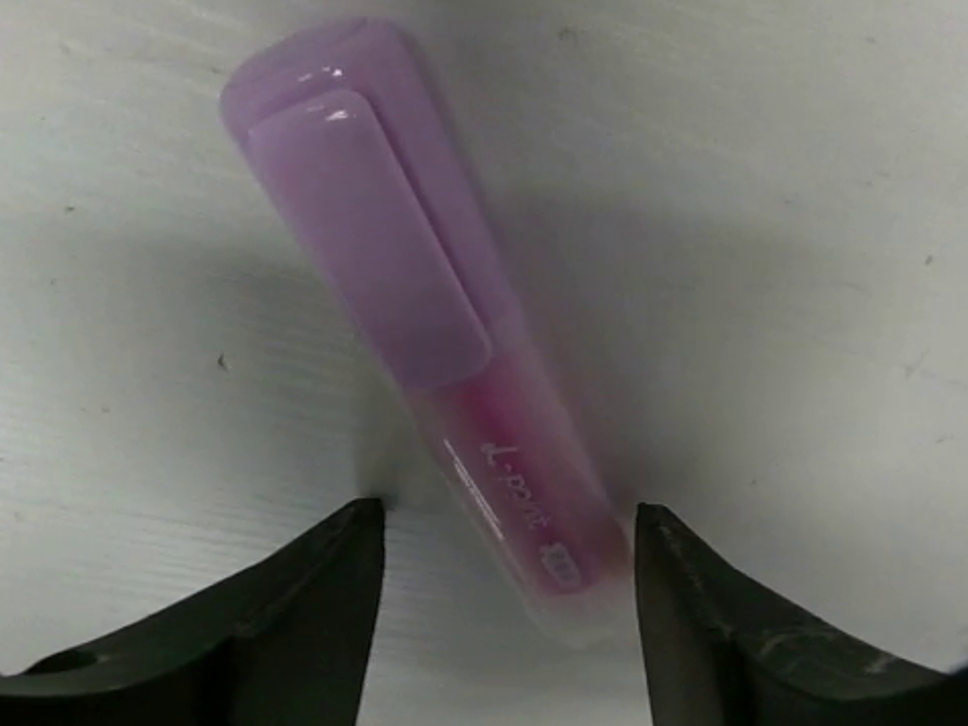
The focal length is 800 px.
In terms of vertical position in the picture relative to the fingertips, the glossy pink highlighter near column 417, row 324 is further up.
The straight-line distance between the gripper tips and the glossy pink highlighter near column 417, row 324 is 5 centimeters.
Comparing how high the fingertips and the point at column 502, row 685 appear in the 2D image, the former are higher.
